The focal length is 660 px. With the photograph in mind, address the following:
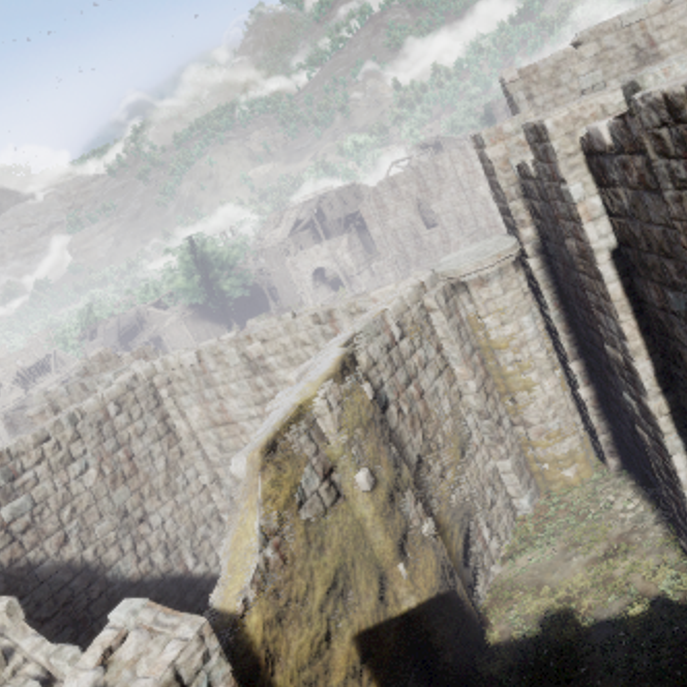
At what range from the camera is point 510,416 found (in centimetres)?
1611

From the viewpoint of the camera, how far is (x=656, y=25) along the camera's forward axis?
58.3ft

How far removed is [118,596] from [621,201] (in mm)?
16308

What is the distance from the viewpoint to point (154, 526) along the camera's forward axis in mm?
19979

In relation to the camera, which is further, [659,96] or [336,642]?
[336,642]

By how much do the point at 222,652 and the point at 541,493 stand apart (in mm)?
10278

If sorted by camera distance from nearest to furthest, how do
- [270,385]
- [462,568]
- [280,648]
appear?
[280,648], [462,568], [270,385]

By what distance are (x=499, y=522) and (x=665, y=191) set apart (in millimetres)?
10614

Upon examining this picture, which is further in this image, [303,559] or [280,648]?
[303,559]

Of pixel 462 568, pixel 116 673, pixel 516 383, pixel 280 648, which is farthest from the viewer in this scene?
pixel 516 383

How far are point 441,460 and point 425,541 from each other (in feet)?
6.65

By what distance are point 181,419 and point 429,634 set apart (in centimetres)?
1130

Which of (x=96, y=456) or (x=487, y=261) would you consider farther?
(x=96, y=456)

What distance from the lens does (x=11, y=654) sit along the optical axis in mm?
9672

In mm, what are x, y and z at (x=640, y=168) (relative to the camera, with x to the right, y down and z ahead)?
(3656, -2151, 7579)

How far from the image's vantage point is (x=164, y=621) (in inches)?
334

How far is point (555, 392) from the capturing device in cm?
1552

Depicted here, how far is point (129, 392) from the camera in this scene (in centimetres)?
2014

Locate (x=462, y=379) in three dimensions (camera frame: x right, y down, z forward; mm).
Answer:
(2798, 800, 15229)

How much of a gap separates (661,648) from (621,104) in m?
8.61

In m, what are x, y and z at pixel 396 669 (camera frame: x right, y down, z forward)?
(0.93, 5.23, 11.30)

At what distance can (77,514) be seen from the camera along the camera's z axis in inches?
721

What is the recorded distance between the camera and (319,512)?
35.0 ft
